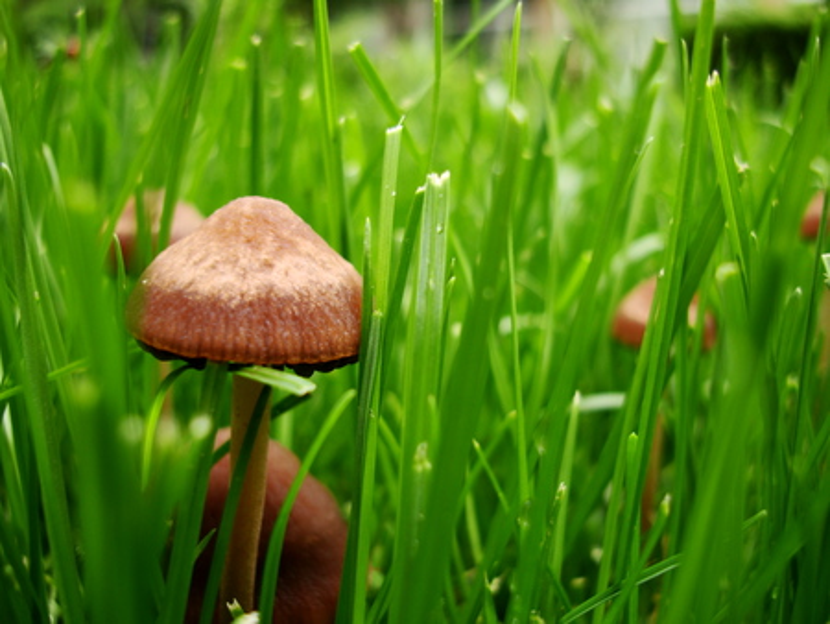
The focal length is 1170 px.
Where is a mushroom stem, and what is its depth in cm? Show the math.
Position in the image: (248, 499)
Opposite edges: (242, 608), (251, 381)
Span in pixels = √((251 - 242)² + (608 - 381)²) = 227 px
Real span ≈ 2.2 cm
Distance = focal length · real span / span in pixels = 1170 · 2.2 / 227 = 11.3 cm
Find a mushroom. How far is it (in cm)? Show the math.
Position in the image: (249, 324)
Opposite edges: (246, 608), (253, 198)
Span in pixels = √((253 - 246)² + (608 - 198)²) = 410 px
Real span ≈ 3.6 cm
Distance = focal length · real span / span in pixels = 1170 · 3.6 / 410 = 10.3 cm
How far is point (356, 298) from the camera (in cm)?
10.7
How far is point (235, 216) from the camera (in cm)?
10.7
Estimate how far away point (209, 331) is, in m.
0.099
